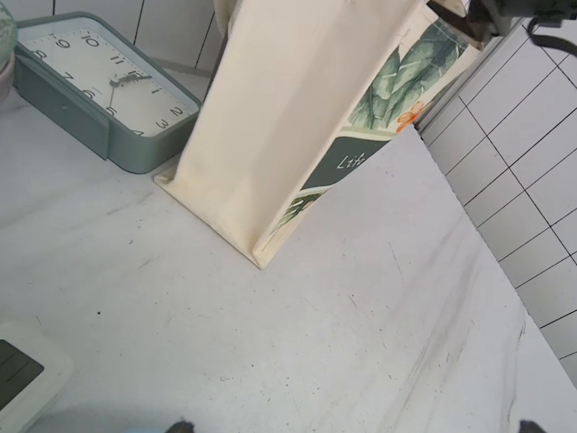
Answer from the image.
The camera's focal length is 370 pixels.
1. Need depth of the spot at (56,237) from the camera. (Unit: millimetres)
From where the picture was taken, the spot at (56,237) is about 309 millimetres away.
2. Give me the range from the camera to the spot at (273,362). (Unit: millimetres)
The spot at (273,362) has a depth from the camera of 327 millimetres.
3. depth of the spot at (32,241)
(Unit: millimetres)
The spot at (32,241) sits 300 millimetres from the camera.
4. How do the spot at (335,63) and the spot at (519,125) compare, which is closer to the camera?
The nearer to the camera, of the spot at (335,63) and the spot at (519,125), is the spot at (335,63).
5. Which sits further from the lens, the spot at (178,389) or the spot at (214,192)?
For the spot at (214,192) versus the spot at (178,389), the deeper object is the spot at (214,192).
